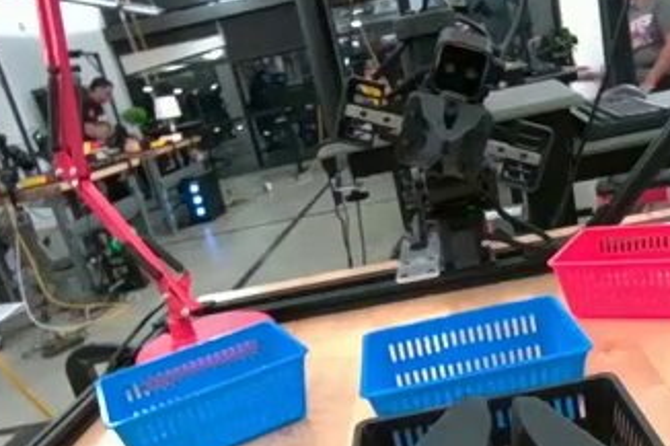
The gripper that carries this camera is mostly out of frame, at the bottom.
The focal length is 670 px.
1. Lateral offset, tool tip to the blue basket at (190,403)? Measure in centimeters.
18.9 centimeters left
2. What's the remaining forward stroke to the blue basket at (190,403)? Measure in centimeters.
33.4 centimeters
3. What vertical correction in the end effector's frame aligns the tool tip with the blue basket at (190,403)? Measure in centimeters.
16.8 centimeters down
